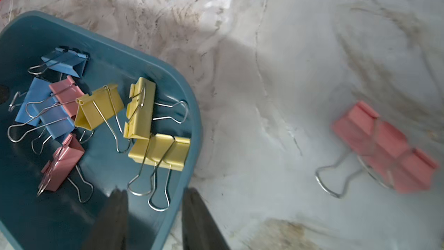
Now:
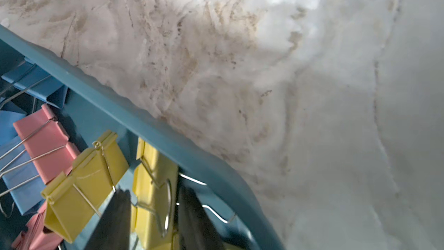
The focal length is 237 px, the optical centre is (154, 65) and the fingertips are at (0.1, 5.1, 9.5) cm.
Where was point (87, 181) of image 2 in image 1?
[100, 102]
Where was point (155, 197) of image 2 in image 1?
[140, 110]
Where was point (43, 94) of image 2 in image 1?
[70, 65]
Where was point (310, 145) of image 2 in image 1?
[225, 78]
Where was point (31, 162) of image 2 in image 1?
[61, 105]
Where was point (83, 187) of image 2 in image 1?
[99, 105]
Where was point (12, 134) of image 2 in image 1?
[45, 95]
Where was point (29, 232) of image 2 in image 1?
[57, 155]
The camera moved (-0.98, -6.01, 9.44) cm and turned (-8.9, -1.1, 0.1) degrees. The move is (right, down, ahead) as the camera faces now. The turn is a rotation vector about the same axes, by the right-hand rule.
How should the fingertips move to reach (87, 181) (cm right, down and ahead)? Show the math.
In image 1: (100, 102)
Lens distortion: small
With the camera's turn undone = (100, 102) rotated by (8.9, 1.1, -0.1) degrees = (105, 65)
Parallax in y = 65 − 181 = -116 px
Pixels from centre = 65 − 65 = 0 px
Depth = (focal length × move down − pixels from centre × move ahead) ÷ parallax = (237 × (-6.01) − 0 × 9.44) ÷ (-116) = (-1424.37 − 0) ÷ (-116) = -1424.37 ÷ (-116) = 12.3 cm
Right of the camera ≈ -3.5 cm
Down from the camera ≈ 5.6 cm
From the fingertips = (right, down, depth) − fingertips = (-3.5, 5.6, 12.3) − (0.1, 5.1, 9.5) = (-3.6, 0.5, 2.8) cm
If I closed now, would that point be between the fingertips? no
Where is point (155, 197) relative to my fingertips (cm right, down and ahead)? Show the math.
In image 1: (140, 110)
Lens distortion: small
With the camera's turn undone = (140, 110) rotated by (8.9, 1.1, -0.1) degrees = (145, 73)
Parallax in y = 73 − 197 = -124 px
Pixels from centre = 73 − 65 = 8 px
Depth = (focal length × move down − pixels from centre × move ahead) ÷ parallax = (237 × (-6.01) − 8 × 9.44) ÷ (-124) = (-1424.37 − 75.52) ÷ (-124) = -1499.89 ÷ (-124) = 12.1 cm
Right of the camera ≈ 0.0 cm
Down from the camera ≈ 6.3 cm
From the fingertips = (right, down, depth) − fingertips = (0.0, 6.3, 12.1) − (0.1, 5.1, 9.5) = (-0.1, 1.2, 2.6) cm
If I closed now, would that point be between the fingertips? no
